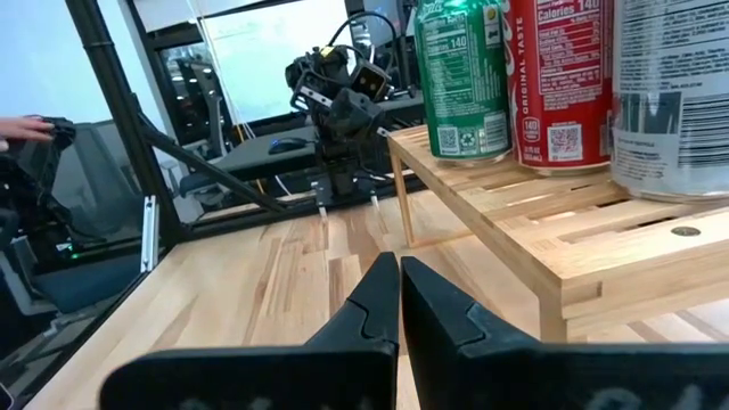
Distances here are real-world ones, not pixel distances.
The vector from the spot at x=673, y=230 to the spot at x=570, y=113 has a length of 8 centimetres.
Of the two, the spot at x=257, y=269 and the spot at x=617, y=122, the one nearest the camera is the spot at x=617, y=122.
Looking at the spot at x=673, y=230 and the spot at x=619, y=187, the camera sits closer to the spot at x=673, y=230.
The z-distance from the camera to the spot at x=180, y=71 is 339 centimetres.
